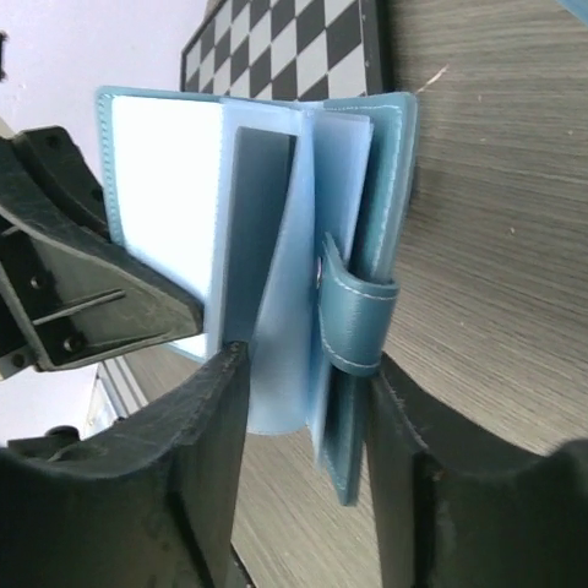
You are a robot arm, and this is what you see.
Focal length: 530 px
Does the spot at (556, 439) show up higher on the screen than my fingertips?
No.
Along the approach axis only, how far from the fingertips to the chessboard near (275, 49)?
34.3 cm.
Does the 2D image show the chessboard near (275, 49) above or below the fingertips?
Above.
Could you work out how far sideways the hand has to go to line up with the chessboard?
3.1 cm to the left.
